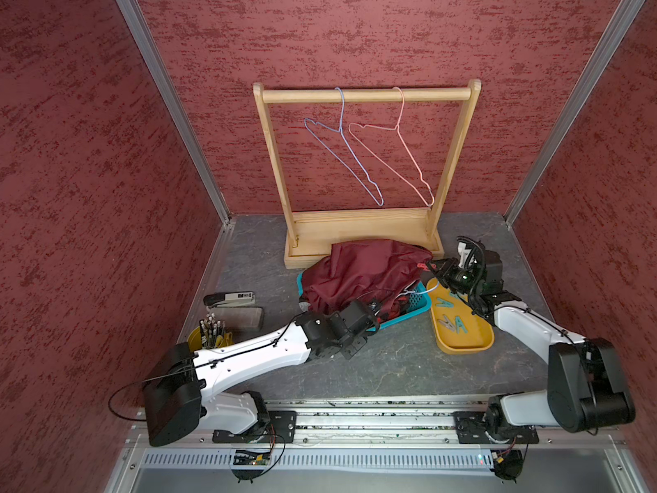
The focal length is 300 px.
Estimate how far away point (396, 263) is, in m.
0.876
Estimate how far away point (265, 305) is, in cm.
97.5
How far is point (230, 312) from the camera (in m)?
0.925
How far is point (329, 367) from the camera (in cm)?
85.3
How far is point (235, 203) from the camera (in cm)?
121.6
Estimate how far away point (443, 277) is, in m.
0.783
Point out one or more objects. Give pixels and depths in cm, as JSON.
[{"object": "wooden clothes rack", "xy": [306, 233], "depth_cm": 117.9}]
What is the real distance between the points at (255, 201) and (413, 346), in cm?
83.3
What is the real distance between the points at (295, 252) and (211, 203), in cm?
39.5
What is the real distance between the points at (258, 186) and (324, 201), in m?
0.261
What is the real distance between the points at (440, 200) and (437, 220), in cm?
9.4
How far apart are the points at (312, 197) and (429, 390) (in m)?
0.785
